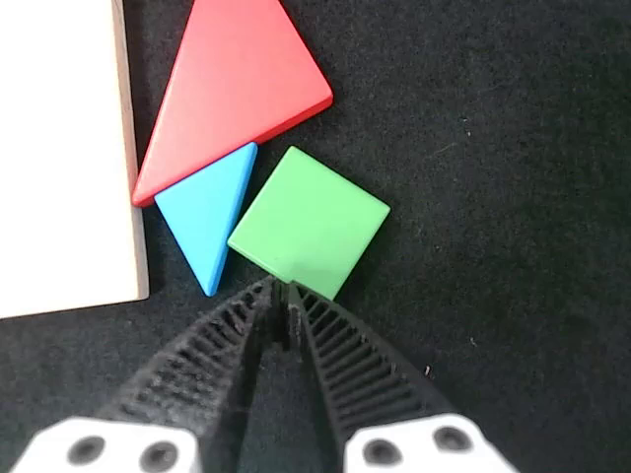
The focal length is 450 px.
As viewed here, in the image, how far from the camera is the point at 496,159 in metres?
0.139

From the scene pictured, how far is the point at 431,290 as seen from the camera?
5.35 inches

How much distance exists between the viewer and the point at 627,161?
5.44 inches

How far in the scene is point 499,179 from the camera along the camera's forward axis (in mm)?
138

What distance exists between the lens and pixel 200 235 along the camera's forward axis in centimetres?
12.9

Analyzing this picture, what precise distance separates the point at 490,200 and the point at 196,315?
96 millimetres

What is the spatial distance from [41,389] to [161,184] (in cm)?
7.3

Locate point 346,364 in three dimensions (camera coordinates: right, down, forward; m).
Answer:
(0.008, 0.028, 0.094)

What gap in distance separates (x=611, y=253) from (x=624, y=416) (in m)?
0.048

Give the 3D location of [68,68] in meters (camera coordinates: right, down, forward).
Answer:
(-0.073, -0.049, 0.136)

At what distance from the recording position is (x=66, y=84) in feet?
0.445

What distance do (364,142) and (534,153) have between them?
5.3 centimetres

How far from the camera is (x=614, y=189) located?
0.451ft

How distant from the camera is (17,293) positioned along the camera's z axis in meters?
0.128

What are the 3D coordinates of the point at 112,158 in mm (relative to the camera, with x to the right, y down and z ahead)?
(-58, -21, 133)

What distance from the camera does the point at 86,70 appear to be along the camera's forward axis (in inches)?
5.47

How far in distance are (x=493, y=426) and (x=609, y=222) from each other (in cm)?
7.1

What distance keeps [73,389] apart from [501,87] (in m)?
0.161
